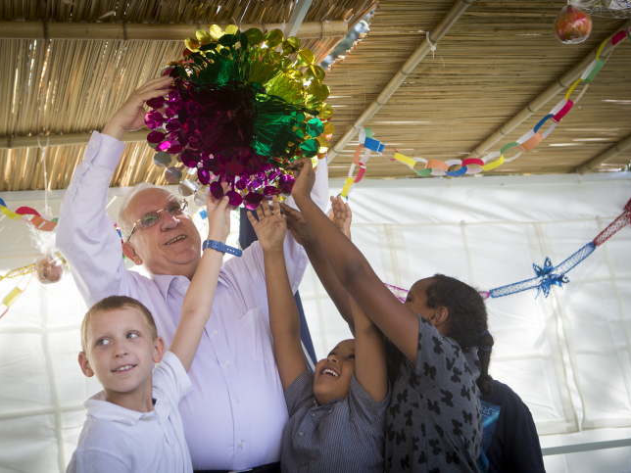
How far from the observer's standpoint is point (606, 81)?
3.82 m

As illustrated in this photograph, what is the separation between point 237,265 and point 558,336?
12.7 ft

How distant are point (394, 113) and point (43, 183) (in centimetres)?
253

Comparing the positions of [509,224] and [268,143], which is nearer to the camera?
[268,143]

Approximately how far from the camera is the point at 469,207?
4832mm

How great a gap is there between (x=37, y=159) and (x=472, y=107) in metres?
3.04

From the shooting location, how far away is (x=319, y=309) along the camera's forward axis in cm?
423

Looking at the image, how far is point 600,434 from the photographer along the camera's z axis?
4.61 m

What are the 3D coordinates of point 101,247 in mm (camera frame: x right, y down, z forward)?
(-623, 31, 1512)

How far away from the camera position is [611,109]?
421 centimetres

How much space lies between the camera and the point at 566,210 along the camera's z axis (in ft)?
16.7

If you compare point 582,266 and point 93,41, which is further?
point 582,266

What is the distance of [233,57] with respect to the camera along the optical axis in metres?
1.31

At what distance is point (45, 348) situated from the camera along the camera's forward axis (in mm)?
3507

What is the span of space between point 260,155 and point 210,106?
7.3 inches

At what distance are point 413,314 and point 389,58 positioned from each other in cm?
221

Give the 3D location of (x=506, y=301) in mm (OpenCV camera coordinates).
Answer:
(1692, 575, 4685)

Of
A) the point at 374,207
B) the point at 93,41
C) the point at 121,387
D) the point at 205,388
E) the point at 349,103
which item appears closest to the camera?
the point at 121,387

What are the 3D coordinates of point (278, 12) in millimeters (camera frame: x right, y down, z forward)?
(-185, -1126, 2624)

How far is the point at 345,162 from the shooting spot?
4.36 metres

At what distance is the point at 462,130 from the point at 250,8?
7.12 feet

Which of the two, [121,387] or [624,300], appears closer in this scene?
[121,387]

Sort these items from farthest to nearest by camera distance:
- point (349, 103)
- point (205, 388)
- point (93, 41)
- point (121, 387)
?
point (349, 103)
point (93, 41)
point (205, 388)
point (121, 387)
